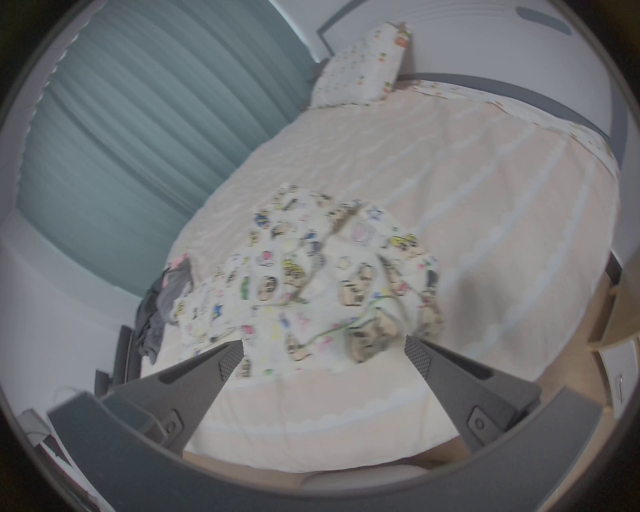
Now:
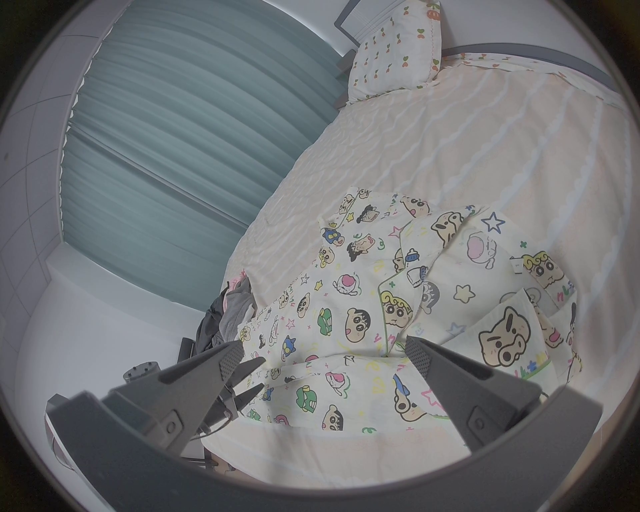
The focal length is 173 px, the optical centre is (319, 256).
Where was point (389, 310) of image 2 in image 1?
[288, 273]
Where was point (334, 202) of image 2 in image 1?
[271, 194]
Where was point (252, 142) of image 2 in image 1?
[213, 128]
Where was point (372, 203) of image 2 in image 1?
[297, 196]
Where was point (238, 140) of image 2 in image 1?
[200, 124]
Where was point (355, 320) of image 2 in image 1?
[266, 284]
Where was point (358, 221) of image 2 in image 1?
[284, 210]
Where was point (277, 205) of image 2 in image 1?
[226, 193]
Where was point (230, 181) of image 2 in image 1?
[185, 163]
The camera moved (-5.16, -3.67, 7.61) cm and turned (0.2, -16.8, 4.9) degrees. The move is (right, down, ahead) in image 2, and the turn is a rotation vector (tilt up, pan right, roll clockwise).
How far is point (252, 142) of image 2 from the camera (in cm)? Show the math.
Same point in image 1: (213, 128)
Lens distortion: too large to triangulate
Depth ≈ 119.1 cm
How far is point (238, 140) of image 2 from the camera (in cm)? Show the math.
Same point in image 1: (200, 124)
Lens distortion: too large to triangulate
Depth ≈ 115.2 cm
